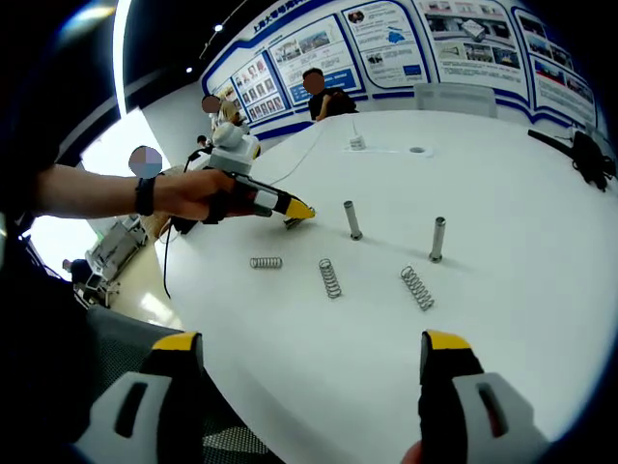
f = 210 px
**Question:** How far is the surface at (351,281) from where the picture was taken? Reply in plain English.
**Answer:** The depth is 9.1 inches.

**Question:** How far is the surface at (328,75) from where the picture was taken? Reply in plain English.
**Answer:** The depth is 72.3 inches.

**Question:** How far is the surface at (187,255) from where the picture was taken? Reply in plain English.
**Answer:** The depth is 16.6 inches.

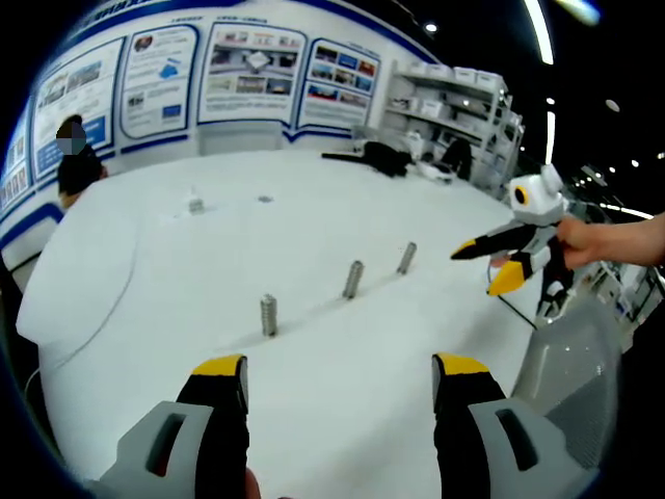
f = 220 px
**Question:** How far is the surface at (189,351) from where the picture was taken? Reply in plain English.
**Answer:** The depth is 7.1 inches.

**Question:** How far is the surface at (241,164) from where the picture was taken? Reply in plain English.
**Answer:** The depth is 28.0 inches.

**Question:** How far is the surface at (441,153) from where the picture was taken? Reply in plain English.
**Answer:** The depth is 87.3 inches.

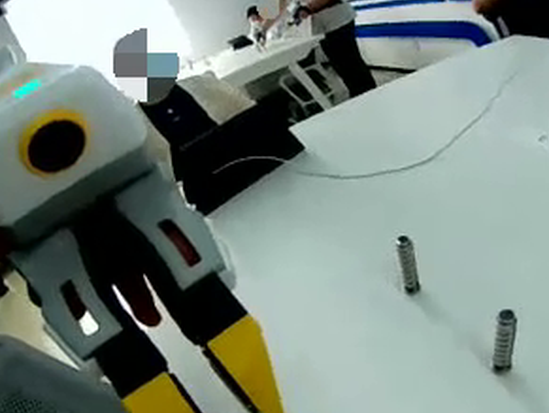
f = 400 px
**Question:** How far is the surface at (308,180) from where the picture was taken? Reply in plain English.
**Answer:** The depth is 24.1 inches.

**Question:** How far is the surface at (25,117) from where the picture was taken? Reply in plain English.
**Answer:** The depth is 4.5 inches.

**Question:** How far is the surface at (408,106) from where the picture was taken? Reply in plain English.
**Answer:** The depth is 28.6 inches.

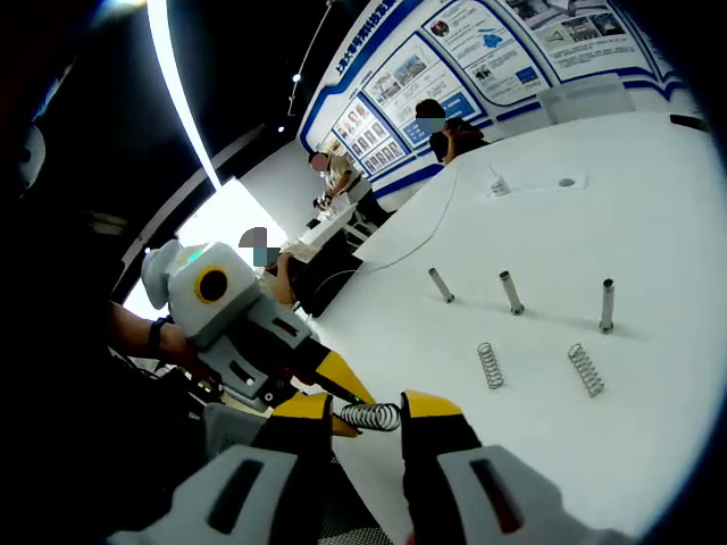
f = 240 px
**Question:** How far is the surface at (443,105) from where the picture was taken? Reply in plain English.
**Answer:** The depth is 72.0 inches.

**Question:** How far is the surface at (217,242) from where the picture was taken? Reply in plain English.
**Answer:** The depth is 5.7 inches.

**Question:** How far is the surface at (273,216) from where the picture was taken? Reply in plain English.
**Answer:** The depth is 170.2 inches.

